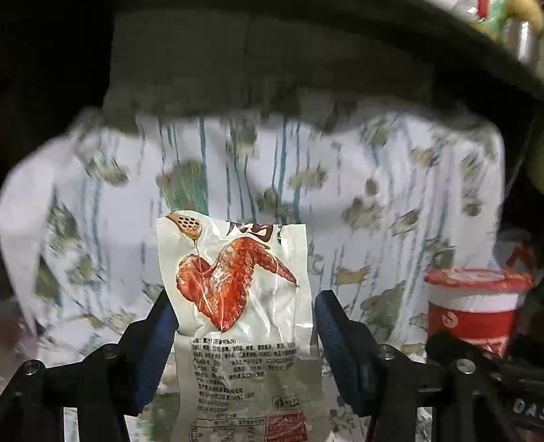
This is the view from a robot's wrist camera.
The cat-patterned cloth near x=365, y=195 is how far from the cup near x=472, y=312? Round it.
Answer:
That's roughly 6 inches.
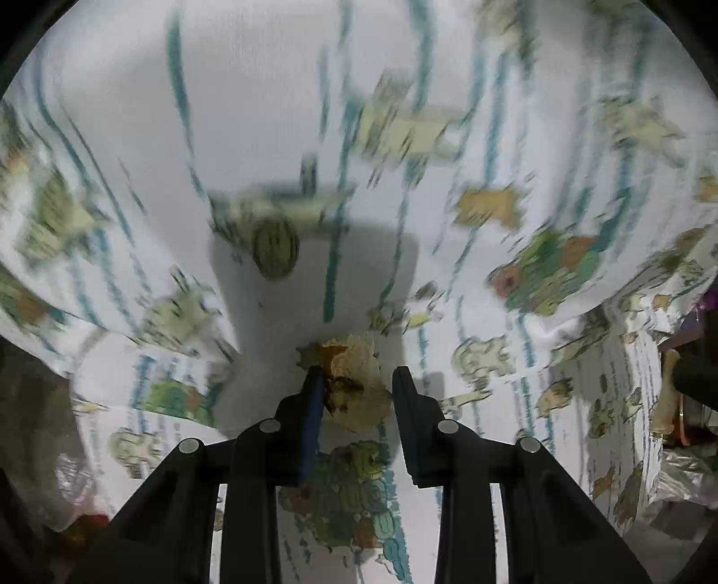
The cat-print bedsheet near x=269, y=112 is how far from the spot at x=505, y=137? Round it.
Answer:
That's roughly 4 inches.
